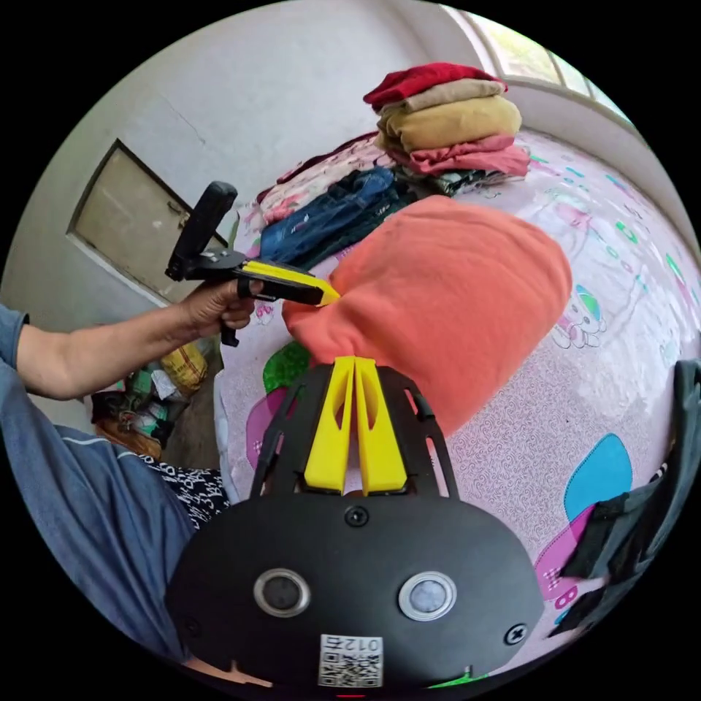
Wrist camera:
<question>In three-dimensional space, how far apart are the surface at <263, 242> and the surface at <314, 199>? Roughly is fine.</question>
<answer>24 cm</answer>
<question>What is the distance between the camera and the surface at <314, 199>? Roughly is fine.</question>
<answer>59 cm</answer>
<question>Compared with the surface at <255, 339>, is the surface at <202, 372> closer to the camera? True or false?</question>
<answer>false</answer>
